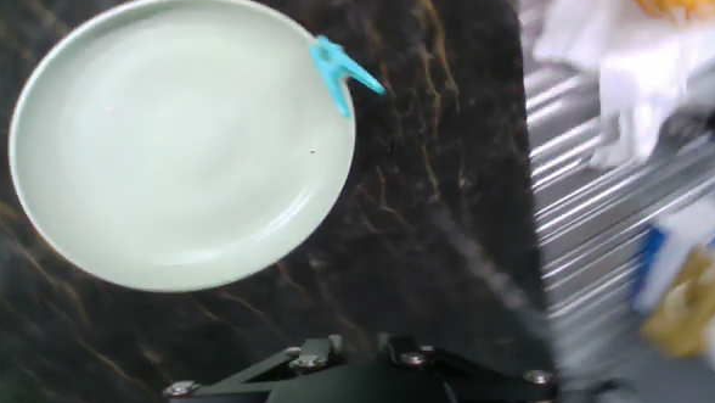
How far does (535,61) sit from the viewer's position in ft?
1.429

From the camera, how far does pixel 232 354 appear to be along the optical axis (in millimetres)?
481

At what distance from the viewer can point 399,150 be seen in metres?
0.431

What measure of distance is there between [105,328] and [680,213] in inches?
24.81

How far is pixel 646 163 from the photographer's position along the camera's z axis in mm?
577

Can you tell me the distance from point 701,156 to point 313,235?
1.517 ft

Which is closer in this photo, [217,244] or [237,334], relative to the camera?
[217,244]

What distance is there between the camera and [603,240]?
2.055 ft

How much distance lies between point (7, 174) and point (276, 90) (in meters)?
0.163

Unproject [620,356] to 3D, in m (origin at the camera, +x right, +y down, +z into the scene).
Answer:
(0.391, 0.229, 0.814)

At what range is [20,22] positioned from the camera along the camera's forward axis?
282 millimetres

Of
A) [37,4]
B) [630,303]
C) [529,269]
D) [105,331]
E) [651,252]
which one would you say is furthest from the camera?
[630,303]

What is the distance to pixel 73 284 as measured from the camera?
38.1cm

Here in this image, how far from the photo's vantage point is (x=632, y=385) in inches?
34.51

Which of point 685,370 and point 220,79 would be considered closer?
point 220,79

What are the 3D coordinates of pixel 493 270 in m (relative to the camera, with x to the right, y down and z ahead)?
(0.141, 0.072, 0.570)

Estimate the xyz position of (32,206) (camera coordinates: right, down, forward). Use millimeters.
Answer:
(-183, 3, 315)

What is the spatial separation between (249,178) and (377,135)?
0.100 m

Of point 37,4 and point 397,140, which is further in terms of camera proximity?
point 397,140

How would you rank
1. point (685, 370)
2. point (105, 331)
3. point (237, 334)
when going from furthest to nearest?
1. point (685, 370)
2. point (237, 334)
3. point (105, 331)

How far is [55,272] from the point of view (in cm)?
37.1

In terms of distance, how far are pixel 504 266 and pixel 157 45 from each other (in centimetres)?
40.5

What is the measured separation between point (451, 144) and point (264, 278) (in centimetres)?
18.8
